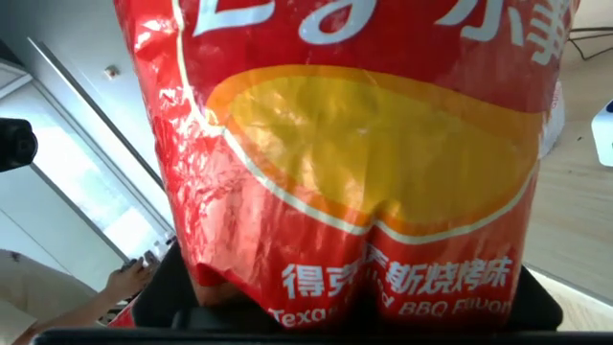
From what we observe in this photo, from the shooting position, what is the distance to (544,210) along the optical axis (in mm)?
312

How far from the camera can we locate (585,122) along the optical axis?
1.212 ft

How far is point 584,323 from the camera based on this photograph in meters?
0.269

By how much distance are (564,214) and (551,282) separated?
0.069m

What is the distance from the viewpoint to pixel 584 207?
28.6cm

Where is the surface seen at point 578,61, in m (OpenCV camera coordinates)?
(0.432, -0.178, 0.491)

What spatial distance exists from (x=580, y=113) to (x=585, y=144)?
0.234ft

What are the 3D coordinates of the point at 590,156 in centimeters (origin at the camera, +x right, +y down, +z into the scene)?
(29.9, -1.8, 32.5)

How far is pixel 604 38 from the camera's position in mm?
498

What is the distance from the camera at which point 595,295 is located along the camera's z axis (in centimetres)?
23.0

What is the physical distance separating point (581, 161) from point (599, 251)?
0.123m

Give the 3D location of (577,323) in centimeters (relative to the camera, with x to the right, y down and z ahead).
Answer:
(24.5, 13.5, 28.1)

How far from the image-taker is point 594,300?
23.1 centimetres

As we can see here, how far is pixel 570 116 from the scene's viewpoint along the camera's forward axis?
0.395m

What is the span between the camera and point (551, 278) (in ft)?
0.858
